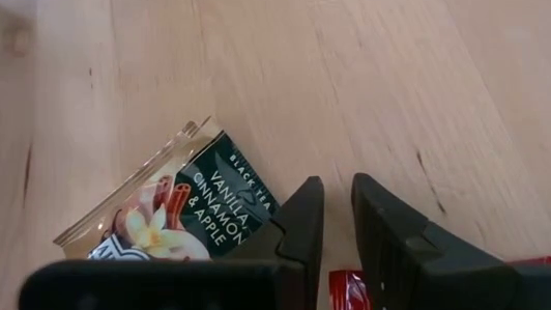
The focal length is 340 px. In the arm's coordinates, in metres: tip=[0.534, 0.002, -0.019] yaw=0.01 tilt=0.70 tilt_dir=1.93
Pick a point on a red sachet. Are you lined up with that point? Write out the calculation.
Red sachet: pixel (350, 302)
Spot straight below the gripper: (338, 202)
Error right in the picture ≈ 0.005 m
Error up in the picture ≈ -0.028 m
Picture right, in the arm's axes = (cos(yaw), sin(yaw)) = (cos(0.01), sin(0.01)) = (1.000, 0.010)
Picture up, in the arm's axes = (-sin(yaw), cos(yaw)) = (-0.010, 1.000)
Move = error right × picture right + error up × picture up = 0.005 × (1.000, 0.010) + (-0.028) × (-0.010, 1.000) = (0.005, -0.028) m
Goal = tip + move = (0.534, 0.002) + (0.005, -0.028) = (0.539, -0.026) m
Length of the move = √(0.005² + (-0.028)²) = 0.028 m
Lined up (within 0.02 m)? 0.028 ≥ 0.02, so no
